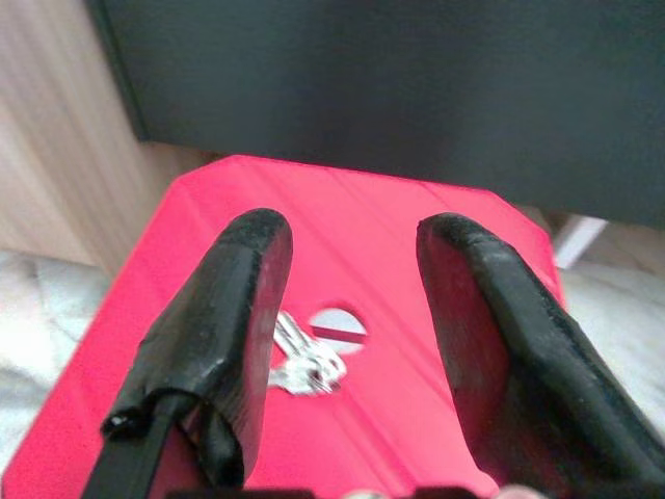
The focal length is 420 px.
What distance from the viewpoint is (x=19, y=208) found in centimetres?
48.5

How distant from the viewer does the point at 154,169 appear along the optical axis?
0.70 meters

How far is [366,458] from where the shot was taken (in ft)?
0.56

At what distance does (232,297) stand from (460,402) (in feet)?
0.15

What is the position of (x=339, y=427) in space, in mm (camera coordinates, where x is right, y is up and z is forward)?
(4, -79, 179)

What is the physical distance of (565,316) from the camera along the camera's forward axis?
0.199 ft

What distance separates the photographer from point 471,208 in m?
0.27

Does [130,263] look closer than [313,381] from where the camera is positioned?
No

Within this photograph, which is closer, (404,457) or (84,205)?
(404,457)

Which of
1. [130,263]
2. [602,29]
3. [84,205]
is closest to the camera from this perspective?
[130,263]

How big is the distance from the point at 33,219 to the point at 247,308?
21.88 inches

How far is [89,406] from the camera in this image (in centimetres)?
18.9

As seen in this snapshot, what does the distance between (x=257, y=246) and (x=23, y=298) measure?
81.3cm

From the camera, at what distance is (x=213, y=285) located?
64 mm

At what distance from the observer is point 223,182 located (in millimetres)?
282

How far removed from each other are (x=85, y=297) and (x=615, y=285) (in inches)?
38.11

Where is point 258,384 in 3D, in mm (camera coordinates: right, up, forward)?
(-12, -23, 67)
